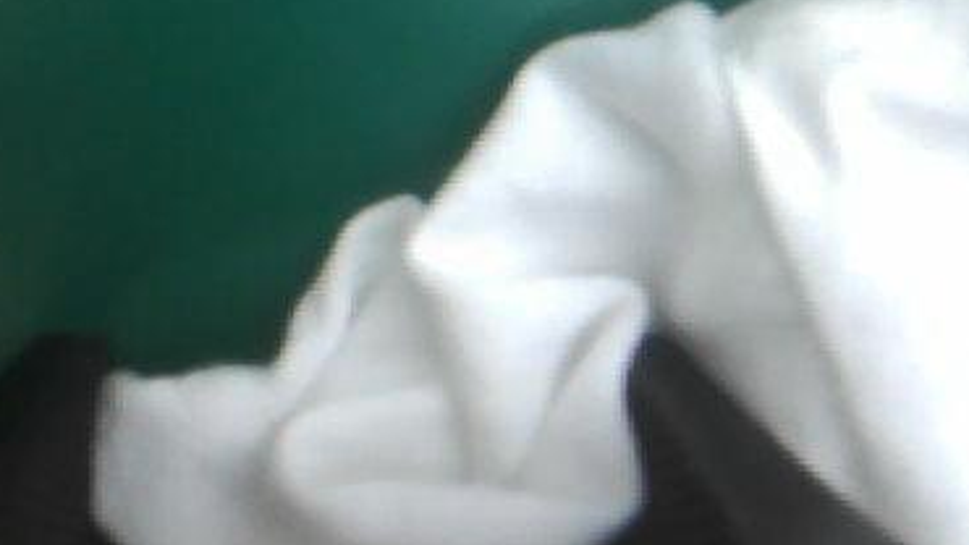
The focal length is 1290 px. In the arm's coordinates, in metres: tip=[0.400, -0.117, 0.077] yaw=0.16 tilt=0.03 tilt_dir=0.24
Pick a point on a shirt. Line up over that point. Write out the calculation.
Shirt: pixel (425, 436)
Spot straight below the gripper: (365, 424)
Gap right in the image ≈ 0.005 m
Gap up in the image ≈ 0.001 m
Image right, in the arm's axes = (cos(yaw), sin(yaw)) = (cos(0.16), sin(0.16)) = (0.987, 0.159)
Image up, in the arm's axes = (-sin(yaw), cos(yaw)) = (-0.159, 0.987)
Move = gap right * image right + gap up * image up = 0.005 * (0.987, 0.159) + 0.001 * (-0.159, 0.987) = (0.005, 0.002) m
Target = tip + move = (0.400, -0.117) + (0.005, 0.002) = (0.405, -0.115) m
Distance to move = sqrt(0.005^2 + 0.002^2) = 0.005 m
Lined up before the move (within 0.02 m)? 0.005 < 0.02, so yes
